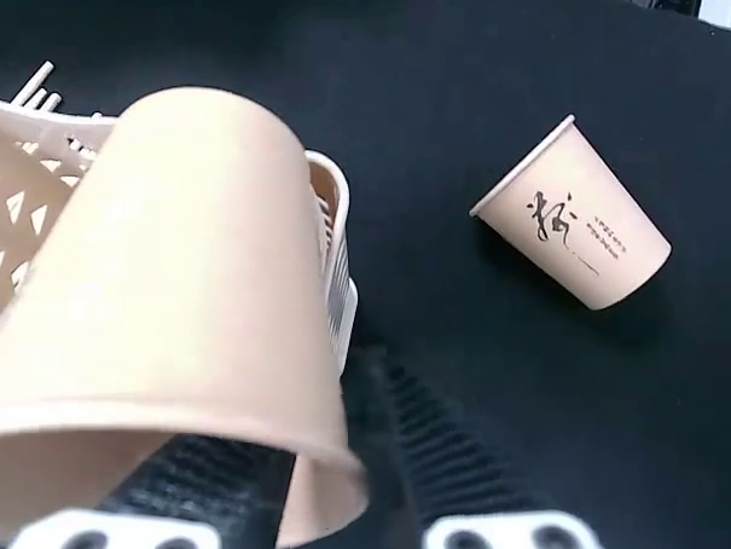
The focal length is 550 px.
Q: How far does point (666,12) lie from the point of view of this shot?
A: Approximately 34.7 cm.
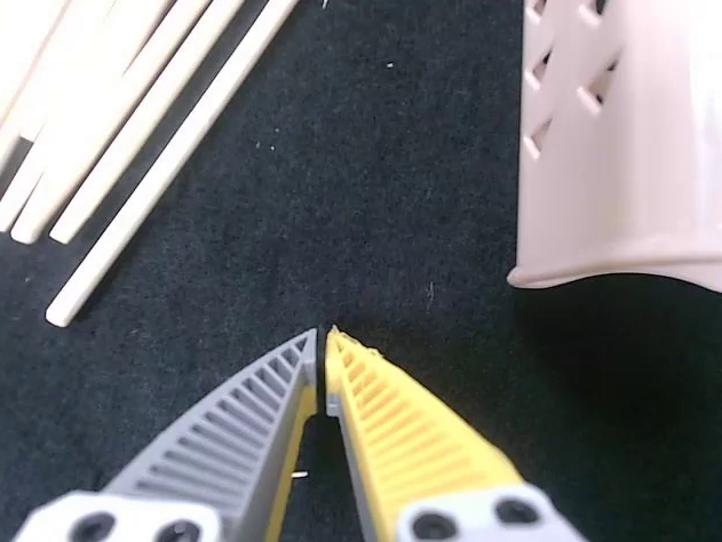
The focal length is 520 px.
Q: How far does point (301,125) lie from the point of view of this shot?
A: Approximately 13.9 cm.
